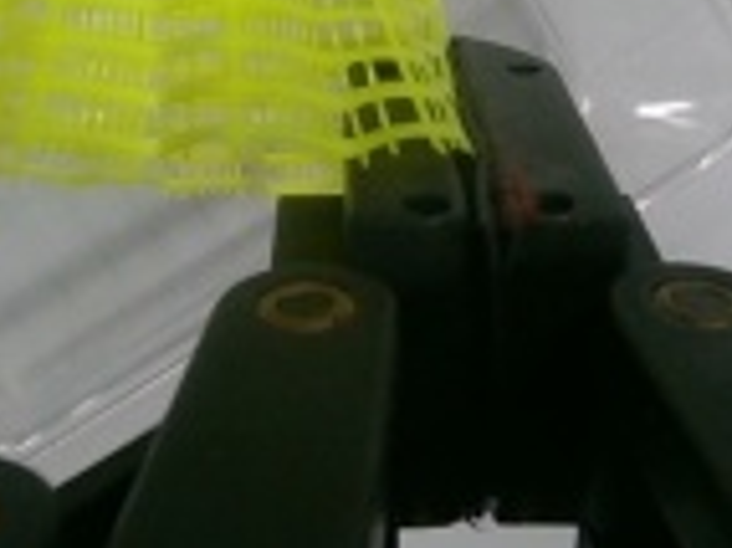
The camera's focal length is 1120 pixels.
Query: Quick one: depth of pixel [325, 453] (centimeters)? Just the number.
Result: 6.6
Query: So how far is pixel [570, 499] from pixel [325, 453] (centimeters)? Just the number.
Result: 3.4
Query: How far does pixel [678, 330] lie from the point of view of this shot (centimeters)? Just the number.
Result: 7.7
